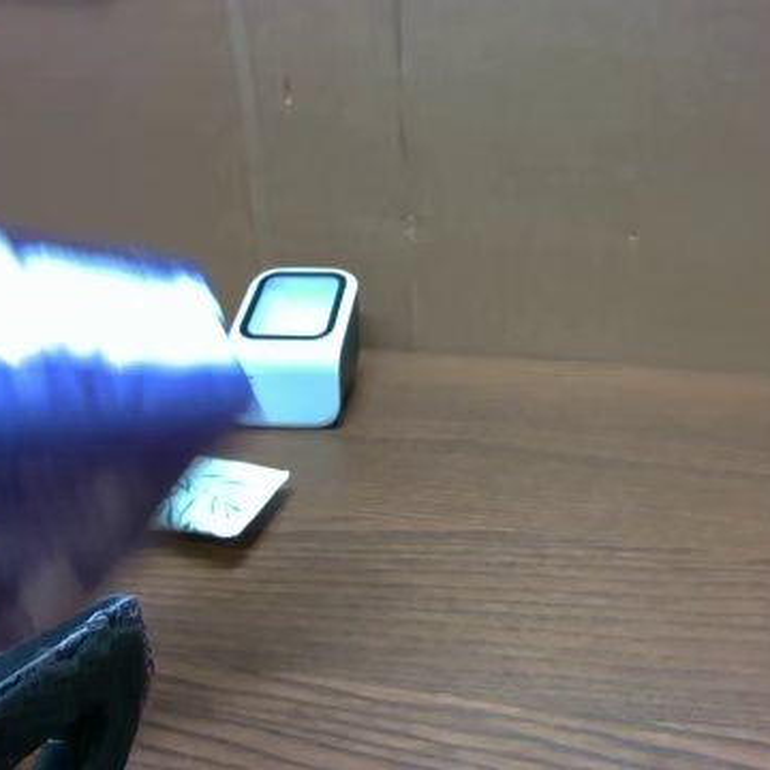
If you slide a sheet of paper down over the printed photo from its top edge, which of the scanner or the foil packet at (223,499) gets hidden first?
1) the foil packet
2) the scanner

2

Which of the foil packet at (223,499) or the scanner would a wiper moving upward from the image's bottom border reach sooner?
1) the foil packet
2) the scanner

1

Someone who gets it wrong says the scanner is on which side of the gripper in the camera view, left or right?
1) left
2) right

2

